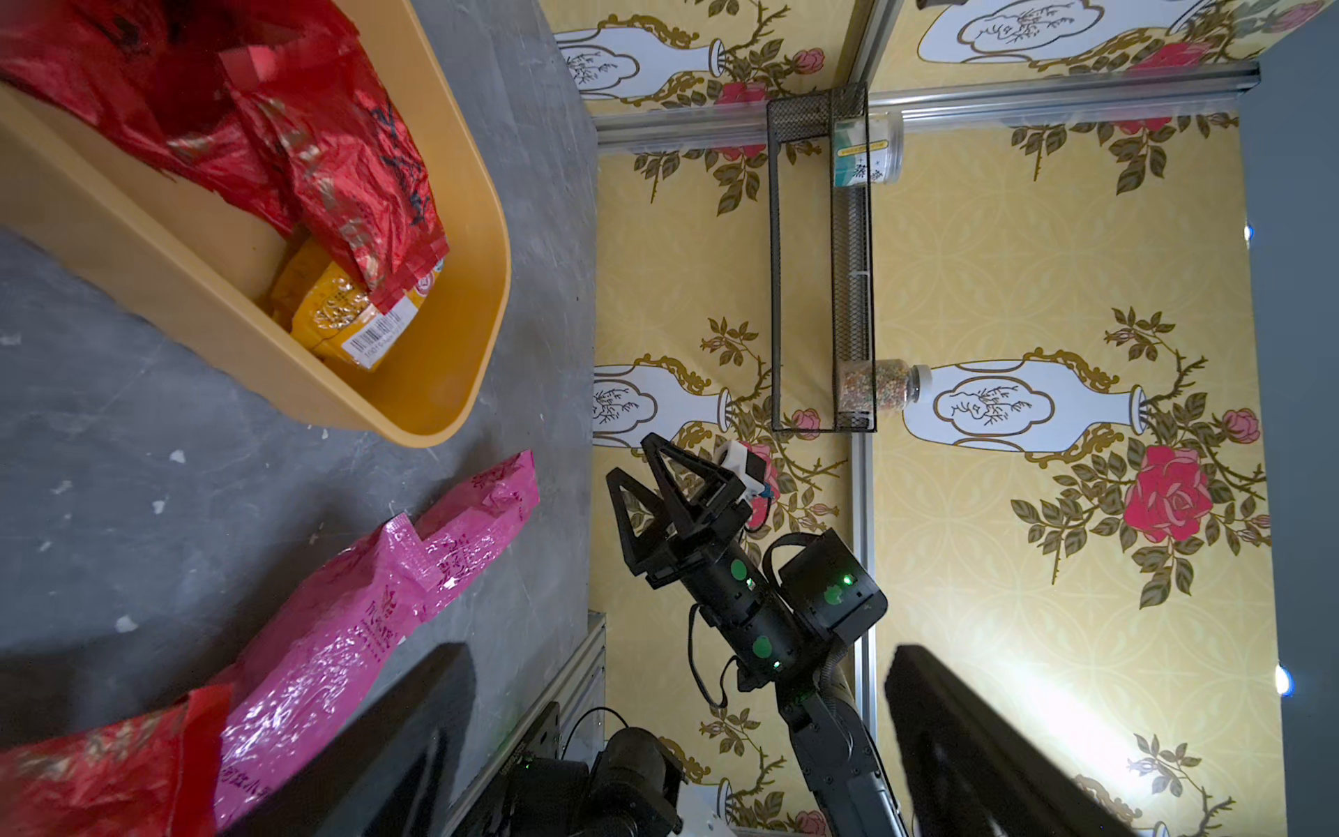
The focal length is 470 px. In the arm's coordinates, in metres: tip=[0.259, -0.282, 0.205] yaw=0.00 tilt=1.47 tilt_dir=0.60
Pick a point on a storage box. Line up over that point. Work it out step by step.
Storage box: pixel (146, 234)
Spot straight below the gripper: left of the picture
Offset right in the picture ≈ -0.005 m (measured in the arm's xy plane; from this camera angle, the point appears right of the landing spot)
Offset up in the picture ≈ 0.094 m
Picture right, in the arm's axes = (cos(yaw), sin(yaw)) = (cos(0.00), sin(0.00)) = (1.000, 0.000)
Picture up, in the arm's axes = (-sin(yaw), cos(yaw)) = (0.000, 1.000)
Move = offset right × picture right + offset up × picture up = -0.005 × (1.000, 0.000) + 0.094 × (0.000, 1.000) = (-0.005, 0.094) m
Target = tip + move = (0.259, -0.282) + (-0.005, 0.094) = (0.254, -0.188) m
Distance to move = √((-0.005)² + 0.094²) = 0.094 m
Lined up before moving (within 0.02 m)? 0.094 ≥ 0.02, so no
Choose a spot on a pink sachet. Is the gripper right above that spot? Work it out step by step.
Pink sachet: pixel (304, 672)
Spot straight below the gripper: left of the picture
Offset right in the picture ≈ 0.081 m
Offset up in the picture ≈ -0.038 m
Picture right, in the arm's axes = (cos(yaw), sin(yaw)) = (cos(0.00), sin(0.00)) = (1.000, 0.000)
Picture up, in the arm's axes = (-sin(yaw), cos(yaw)) = (0.000, 1.000)
Move = offset right × picture right + offset up × picture up = 0.081 × (1.000, 0.000) + (-0.038) × (0.000, 1.000) = (0.081, -0.038) m
Target = tip + move = (0.259, -0.282) + (0.081, -0.038) = (0.340, -0.320) m
Distance to move = √(0.081² + (-0.038)²) = 0.089 m
Lined up (within 0.02 m)? 0.089 ≥ 0.02, so no
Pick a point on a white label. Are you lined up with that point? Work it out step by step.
White label: pixel (369, 344)
Spot straight below the gripper: left of the picture
Offset right in the picture ≈ 0.117 m
Offset up in the picture ≈ 0.100 m
Picture right, in the arm's axes = (cos(yaw), sin(yaw)) = (cos(0.00), sin(0.00)) = (1.000, 0.000)
Picture up, in the arm's axes = (-sin(yaw), cos(yaw)) = (0.000, 1.000)
Move = offset right × picture right + offset up × picture up = 0.117 × (1.000, 0.000) + 0.100 × (0.000, 1.000) = (0.117, 0.100) m
Target = tip + move = (0.259, -0.282) + (0.117, 0.100) = (0.376, -0.182) m
Distance to move = √(0.117² + 0.100²) = 0.154 m
Lined up (within 0.02 m)? 0.154 ≥ 0.02, so no
